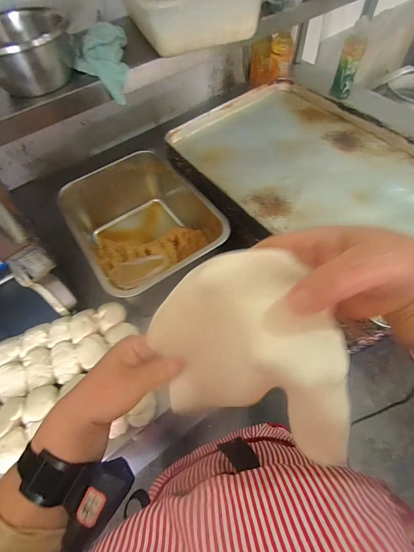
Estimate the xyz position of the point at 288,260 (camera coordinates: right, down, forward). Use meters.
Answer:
(0.051, -0.010, 0.175)

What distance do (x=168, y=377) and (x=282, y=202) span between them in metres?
0.416

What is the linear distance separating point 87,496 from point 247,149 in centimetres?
67.0

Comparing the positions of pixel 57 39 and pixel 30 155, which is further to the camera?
pixel 30 155

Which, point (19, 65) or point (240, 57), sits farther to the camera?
point (240, 57)

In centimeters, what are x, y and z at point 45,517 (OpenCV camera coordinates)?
(-14.1, 21.1, 24.4)

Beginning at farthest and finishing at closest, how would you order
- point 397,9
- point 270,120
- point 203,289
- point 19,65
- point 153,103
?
point 397,9
point 153,103
point 270,120
point 19,65
point 203,289

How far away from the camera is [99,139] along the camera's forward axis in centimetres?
94.0

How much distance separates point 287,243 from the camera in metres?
0.178

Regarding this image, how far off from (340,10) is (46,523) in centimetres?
168.0

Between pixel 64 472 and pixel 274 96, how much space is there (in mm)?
839

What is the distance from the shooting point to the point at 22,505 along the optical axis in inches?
9.34

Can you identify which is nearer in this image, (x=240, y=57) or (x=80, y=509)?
(x=80, y=509)

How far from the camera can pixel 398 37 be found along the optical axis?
1.458 m

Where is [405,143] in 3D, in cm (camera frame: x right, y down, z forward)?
(42.0, -28.1, 59.0)

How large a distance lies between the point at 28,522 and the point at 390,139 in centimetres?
85.0

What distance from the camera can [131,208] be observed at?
75.8 centimetres

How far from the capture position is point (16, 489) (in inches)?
9.54

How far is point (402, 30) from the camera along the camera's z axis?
4.738ft

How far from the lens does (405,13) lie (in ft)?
4.581

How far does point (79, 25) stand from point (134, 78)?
29.6cm

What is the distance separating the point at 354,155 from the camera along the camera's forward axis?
59.5 centimetres

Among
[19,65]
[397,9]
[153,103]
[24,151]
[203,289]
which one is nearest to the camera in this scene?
[203,289]
